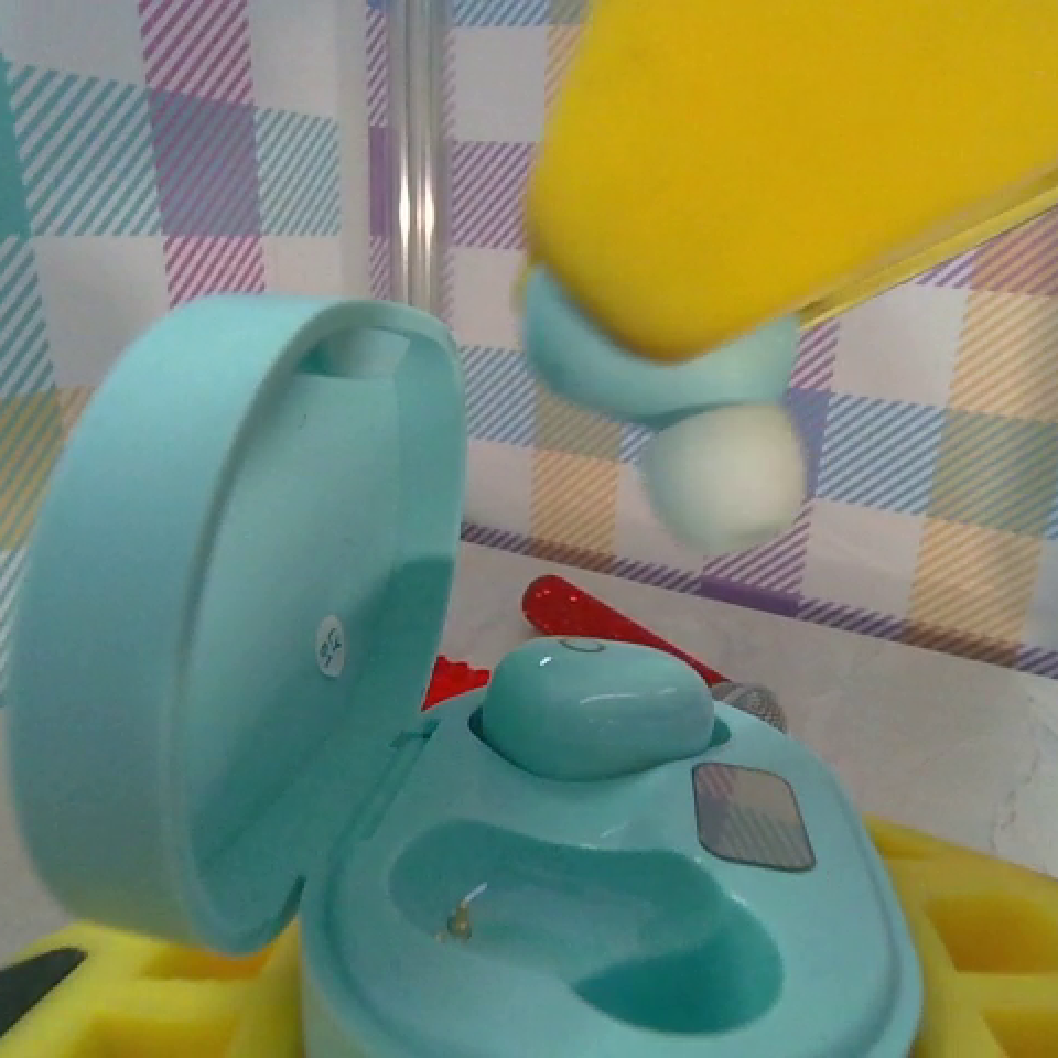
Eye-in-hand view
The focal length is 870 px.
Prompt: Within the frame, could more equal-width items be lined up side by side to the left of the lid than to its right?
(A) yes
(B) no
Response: (B)

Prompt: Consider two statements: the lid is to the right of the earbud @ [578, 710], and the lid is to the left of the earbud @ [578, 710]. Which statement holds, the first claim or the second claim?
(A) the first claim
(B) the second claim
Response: (B)

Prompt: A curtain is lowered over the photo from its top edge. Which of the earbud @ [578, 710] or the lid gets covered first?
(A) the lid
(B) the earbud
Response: (A)

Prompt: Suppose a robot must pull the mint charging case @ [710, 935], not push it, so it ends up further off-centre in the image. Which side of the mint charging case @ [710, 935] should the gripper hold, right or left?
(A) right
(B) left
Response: (A)

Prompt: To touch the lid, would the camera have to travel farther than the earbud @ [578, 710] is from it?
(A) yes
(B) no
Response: (B)

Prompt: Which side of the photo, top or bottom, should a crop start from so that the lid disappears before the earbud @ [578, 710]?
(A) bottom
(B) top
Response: (B)

